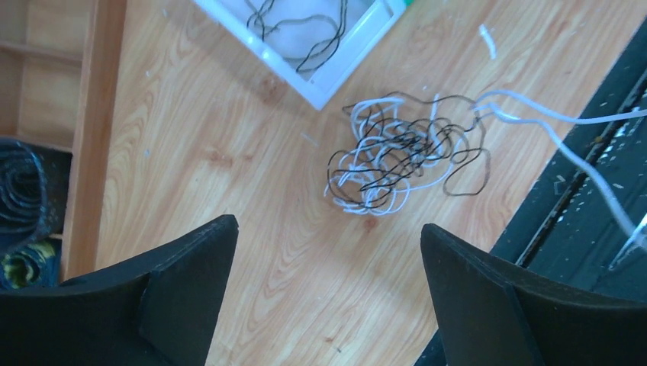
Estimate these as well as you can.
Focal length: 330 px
Check: the small white scrap located at 484,32 lies to the left of the end effector? True or false?
false

Is the wooden tray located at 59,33 still farther away than 50cm along the line the tool tip is pointing? True or false?
false

Camera-to-small white scrap located at 484,32 range in centimetres? Round it. Digits only.
31

left/right distance from the fingertips to the wooden tray
Measure in centimetres. Round it. Digits only. Positive means right.
-28

